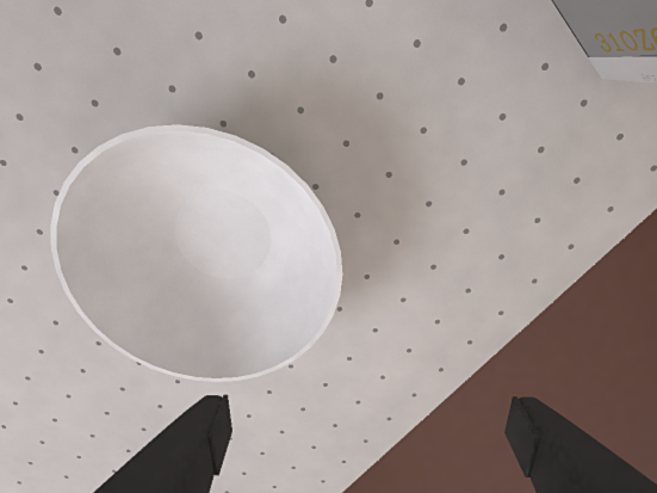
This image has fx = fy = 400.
Prompt: So is the bowl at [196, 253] left of the fingers, or right of them?
Response: left

Prompt: Looking at the gripper, is the point at [28, 314] off to its left or its right?
Response: left

Prompt: How far apart sideways are the gripper tips and the point at [211, 307], and in what direction?
Response: 10.1 centimeters left

Prompt: What's the approach distance from the fingertips to the bowl?
Response: roughly 15.9 centimeters

Prompt: How far must I push the gripper forward so the fingertips line up with the point at [28, 314]?
Response: roughly 16.4 centimeters

